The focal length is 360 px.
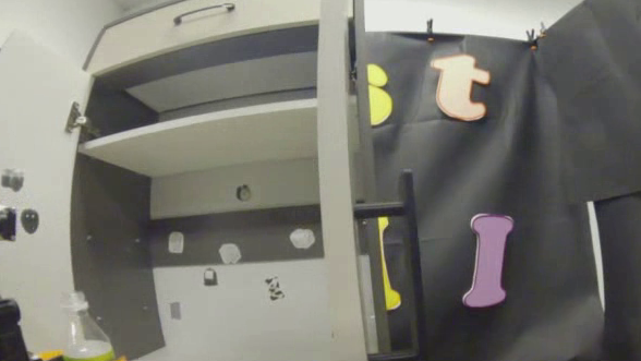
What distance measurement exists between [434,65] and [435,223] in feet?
1.923

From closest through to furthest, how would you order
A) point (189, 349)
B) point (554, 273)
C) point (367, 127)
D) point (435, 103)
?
1. point (367, 127)
2. point (189, 349)
3. point (554, 273)
4. point (435, 103)

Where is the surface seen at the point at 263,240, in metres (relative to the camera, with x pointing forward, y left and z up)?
(0.632, 0.110, -0.123)

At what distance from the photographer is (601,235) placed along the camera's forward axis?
69.3 centimetres

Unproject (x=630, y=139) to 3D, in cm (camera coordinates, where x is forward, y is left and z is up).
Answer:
(55.3, -69.0, 15.0)

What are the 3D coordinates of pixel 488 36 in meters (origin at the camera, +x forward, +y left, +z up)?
(1.078, -0.575, 0.642)

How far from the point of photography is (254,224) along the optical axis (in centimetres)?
64.3

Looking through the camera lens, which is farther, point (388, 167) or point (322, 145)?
point (388, 167)

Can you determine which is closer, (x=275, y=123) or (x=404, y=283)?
(x=275, y=123)

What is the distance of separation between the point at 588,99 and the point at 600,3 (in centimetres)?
35.0

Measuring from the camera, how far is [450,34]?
3.584 ft

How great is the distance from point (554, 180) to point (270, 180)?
804 mm

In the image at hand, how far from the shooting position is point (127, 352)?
19.78 inches

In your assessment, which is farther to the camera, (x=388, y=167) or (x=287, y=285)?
(x=388, y=167)

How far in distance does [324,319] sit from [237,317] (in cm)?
17.3

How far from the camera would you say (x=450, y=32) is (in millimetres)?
1146

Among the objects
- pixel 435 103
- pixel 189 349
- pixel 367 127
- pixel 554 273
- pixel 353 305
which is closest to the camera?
pixel 353 305

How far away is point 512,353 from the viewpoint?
743 millimetres

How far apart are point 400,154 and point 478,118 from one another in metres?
0.281

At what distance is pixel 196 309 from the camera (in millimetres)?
621

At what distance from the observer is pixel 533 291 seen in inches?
30.71

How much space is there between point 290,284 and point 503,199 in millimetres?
653

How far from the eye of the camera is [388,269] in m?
0.873
